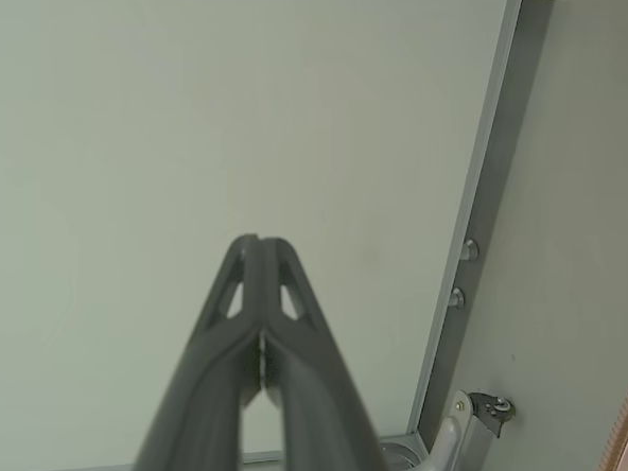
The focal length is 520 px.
Distance of the point at (389, 234) from the lens?
That's 838 millimetres.
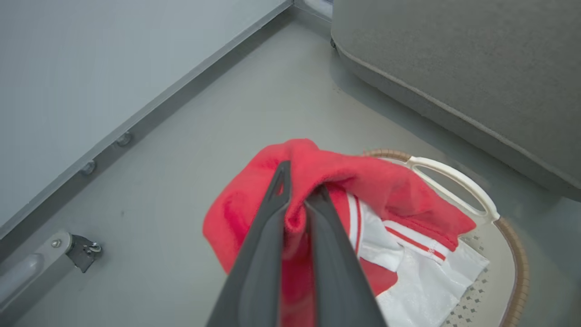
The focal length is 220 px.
Distance of the point at (215, 140) from the lens?
That's 525 millimetres.
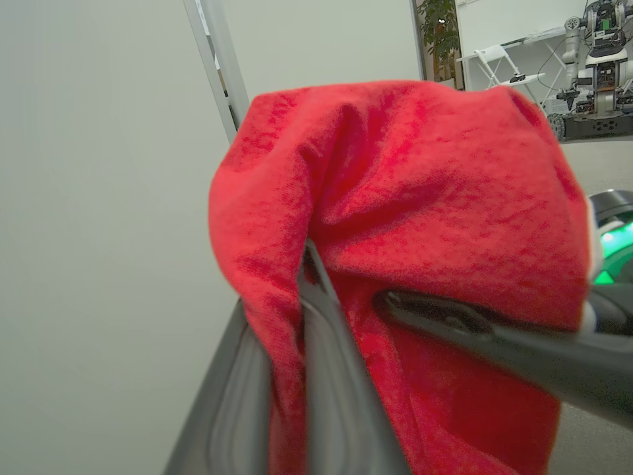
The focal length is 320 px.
Distance of the point at (575, 90) from the lens?
That's 2271 millimetres.
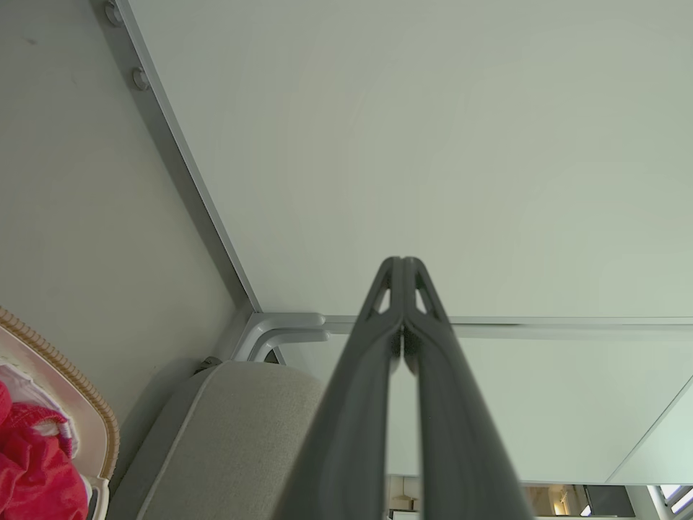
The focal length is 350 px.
Distance of the point at (22, 299) from the lens?
That's 496 millimetres.
